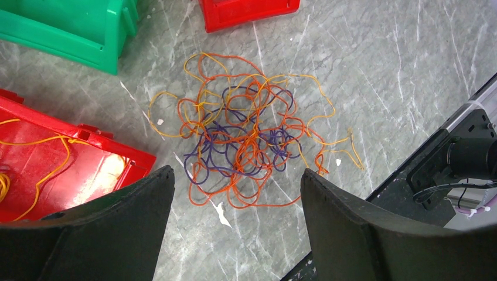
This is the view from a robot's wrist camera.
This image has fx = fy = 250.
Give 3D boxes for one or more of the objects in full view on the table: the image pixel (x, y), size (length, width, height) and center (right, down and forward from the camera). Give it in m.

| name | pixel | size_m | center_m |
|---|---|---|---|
| orange string | [254, 164] | [0.218, 0.186, 0.025] | [0.025, -0.009, 0.316] |

